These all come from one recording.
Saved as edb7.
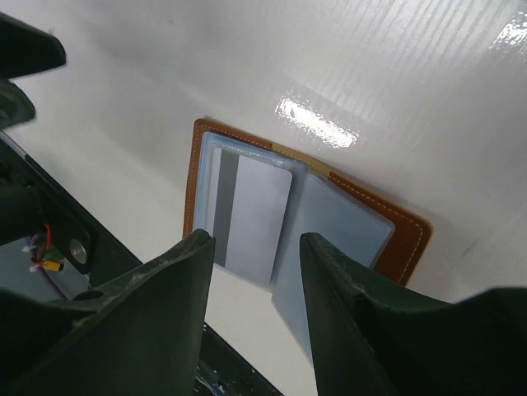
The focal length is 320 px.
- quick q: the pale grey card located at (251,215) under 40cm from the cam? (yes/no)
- yes
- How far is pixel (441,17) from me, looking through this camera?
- about 13.5cm
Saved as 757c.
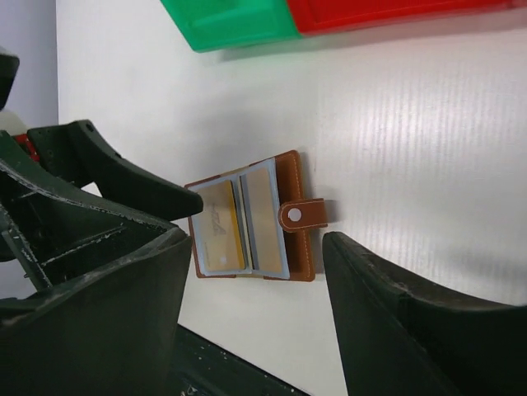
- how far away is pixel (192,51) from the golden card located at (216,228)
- about 19.3cm
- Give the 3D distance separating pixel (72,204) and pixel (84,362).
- about 14.3cm
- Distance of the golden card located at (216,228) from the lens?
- about 32.3cm
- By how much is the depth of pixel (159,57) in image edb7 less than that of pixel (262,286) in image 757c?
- 7.8cm
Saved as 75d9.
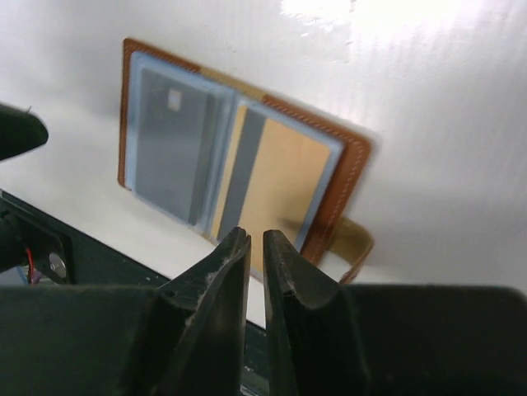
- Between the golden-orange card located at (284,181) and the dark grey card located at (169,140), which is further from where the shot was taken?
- the dark grey card
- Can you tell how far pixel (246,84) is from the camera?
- about 16.7cm
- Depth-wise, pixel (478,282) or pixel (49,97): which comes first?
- pixel (478,282)
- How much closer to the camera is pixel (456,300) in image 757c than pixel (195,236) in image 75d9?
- 15.7cm
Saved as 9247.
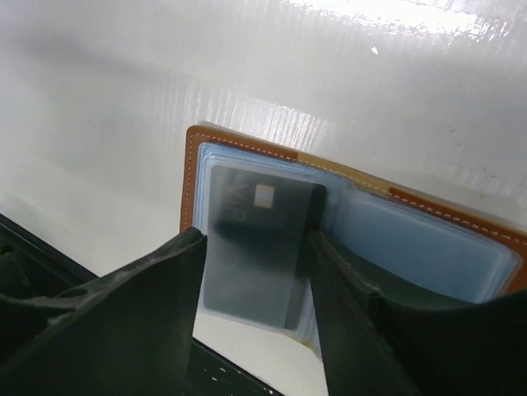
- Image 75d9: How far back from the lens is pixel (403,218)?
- about 15.2cm
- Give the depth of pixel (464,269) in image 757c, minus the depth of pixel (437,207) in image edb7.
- 3.4cm
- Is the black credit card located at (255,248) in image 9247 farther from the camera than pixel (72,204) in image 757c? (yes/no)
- no
